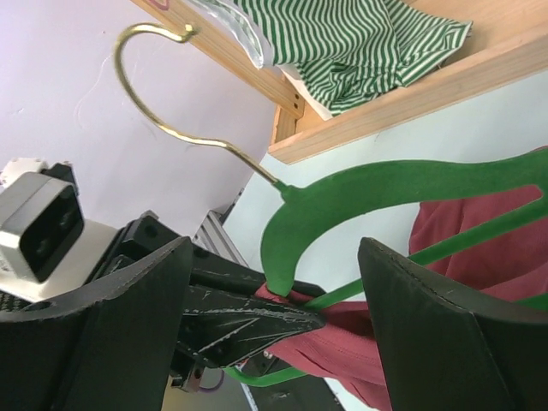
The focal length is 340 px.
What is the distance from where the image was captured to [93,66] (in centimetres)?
57.0

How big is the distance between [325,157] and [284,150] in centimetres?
7.4

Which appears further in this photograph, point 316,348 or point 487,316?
point 316,348

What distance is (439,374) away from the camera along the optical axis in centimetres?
7.7

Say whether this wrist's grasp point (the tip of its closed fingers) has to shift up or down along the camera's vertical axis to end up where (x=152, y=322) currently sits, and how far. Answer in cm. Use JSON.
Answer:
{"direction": "down", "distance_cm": 1.9}

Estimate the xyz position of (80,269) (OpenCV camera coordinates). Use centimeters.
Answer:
(-10.8, 3.4, 18.1)

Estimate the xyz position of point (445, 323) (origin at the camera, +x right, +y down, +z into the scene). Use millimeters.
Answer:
(38, 26, 75)

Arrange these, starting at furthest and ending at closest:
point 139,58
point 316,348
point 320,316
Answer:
point 139,58
point 316,348
point 320,316

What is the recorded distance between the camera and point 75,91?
57.6 centimetres

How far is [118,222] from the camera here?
2.379 feet

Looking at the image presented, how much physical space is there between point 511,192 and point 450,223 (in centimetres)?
5.8

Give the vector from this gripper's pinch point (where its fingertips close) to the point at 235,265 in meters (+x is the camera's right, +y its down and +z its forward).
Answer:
(-0.025, 0.019, 0.060)

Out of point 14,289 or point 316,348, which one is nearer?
point 14,289

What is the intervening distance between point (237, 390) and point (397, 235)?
35.7cm

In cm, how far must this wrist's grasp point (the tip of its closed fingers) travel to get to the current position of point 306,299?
6.5

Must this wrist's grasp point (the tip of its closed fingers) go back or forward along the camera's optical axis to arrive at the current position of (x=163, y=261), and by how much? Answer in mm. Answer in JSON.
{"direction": "back", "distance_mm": 33}

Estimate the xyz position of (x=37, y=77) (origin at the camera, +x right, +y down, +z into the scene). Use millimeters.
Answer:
(-395, -214, 543)

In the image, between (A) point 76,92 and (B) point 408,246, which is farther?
(A) point 76,92

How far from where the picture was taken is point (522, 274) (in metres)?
0.282

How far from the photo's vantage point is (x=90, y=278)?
18.0 cm

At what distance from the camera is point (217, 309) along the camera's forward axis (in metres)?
0.189

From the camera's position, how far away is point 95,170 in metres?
0.653

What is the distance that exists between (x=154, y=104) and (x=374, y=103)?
0.418m

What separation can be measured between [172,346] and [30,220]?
9.1 centimetres

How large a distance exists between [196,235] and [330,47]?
0.573 metres

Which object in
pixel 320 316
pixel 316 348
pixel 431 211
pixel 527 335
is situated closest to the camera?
pixel 527 335

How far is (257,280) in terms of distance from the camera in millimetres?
203
